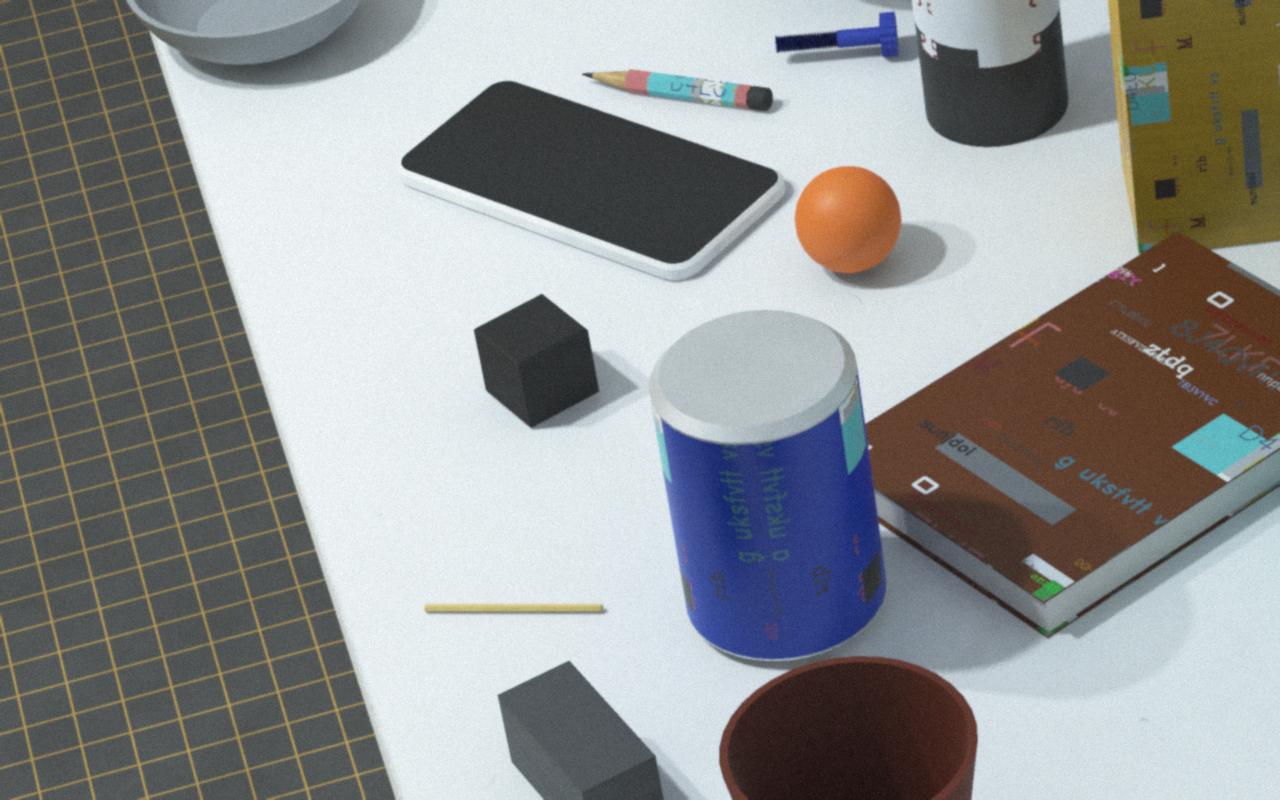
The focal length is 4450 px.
The distance from the camera to the point at (1270, 454) is 5.4 feet.
The distance from the camera to the bolt at (847, 38) is 6.2 feet.
The distance from the camera to the block at (575, 741) is 5.1 feet.
